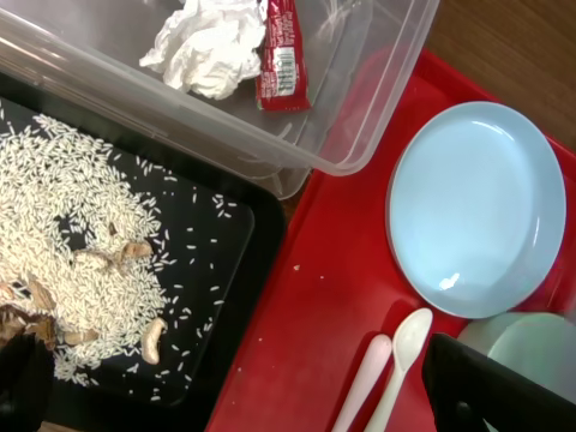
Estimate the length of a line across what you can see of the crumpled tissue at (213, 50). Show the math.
Actual span ≈ 7.2 cm
Edges: (148, 50), (256, 50)
Span in pixels = 256 - 148 = 108 px
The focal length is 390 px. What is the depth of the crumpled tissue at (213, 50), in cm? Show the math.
Distance = focal length · actual span / span in pixels = 390 · 7.2 / 108 = 26.0 cm
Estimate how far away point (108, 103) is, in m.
0.271
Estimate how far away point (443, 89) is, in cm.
33.9
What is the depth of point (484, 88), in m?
0.356
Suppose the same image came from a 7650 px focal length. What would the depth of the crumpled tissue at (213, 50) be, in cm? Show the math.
Distance = focal length · actual span / span in pixels = 7650 · 7.2 / 108 = 510.0 cm
